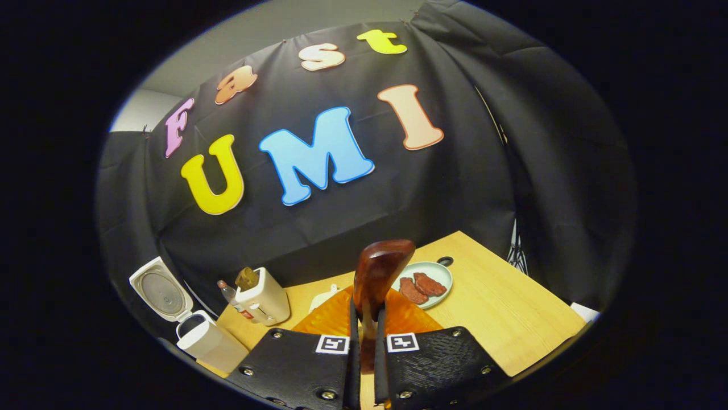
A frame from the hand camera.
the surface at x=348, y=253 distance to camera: 68 cm
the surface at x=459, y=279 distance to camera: 42 cm
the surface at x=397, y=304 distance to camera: 10 cm
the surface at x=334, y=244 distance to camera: 67 cm
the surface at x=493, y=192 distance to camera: 62 cm
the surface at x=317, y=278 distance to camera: 69 cm
